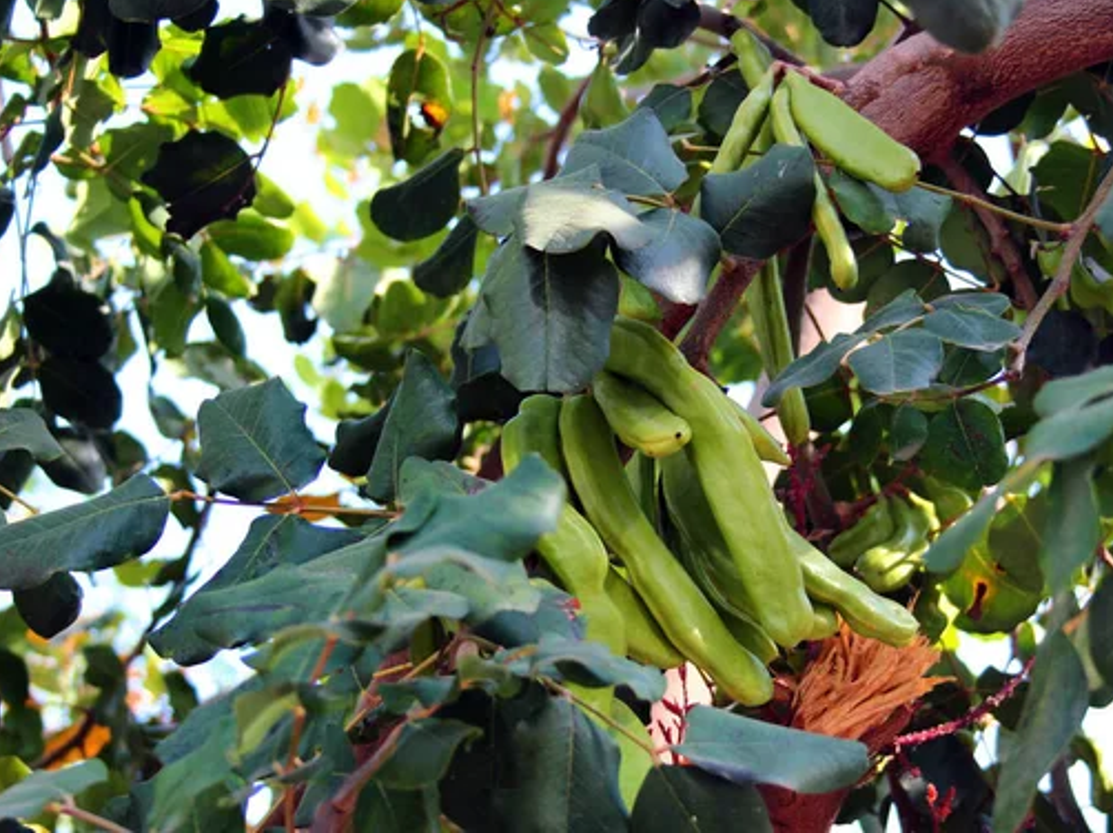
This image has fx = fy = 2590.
Q1. distance from camera to the cluster of green carob pod at [683, 523]? Answer in a sentence.
A1. The depth is 95.8 cm.

Q2. Tell me how far into the scene the green leaf at [249, 568] sits, measured from the camera. Answer in a sentence.
A2. I'd say 95.5 cm.

Q3. Find the distance between the small twig at [1100, 196] and the green leaf at [249, 568]. Tell me briefly.
A3. Somewhere around 35.7 cm.

Q4. How far is the small twig at [1100, 196] from where the picture was taken? Tell me briefly.
A4. Approximately 100.9 cm.

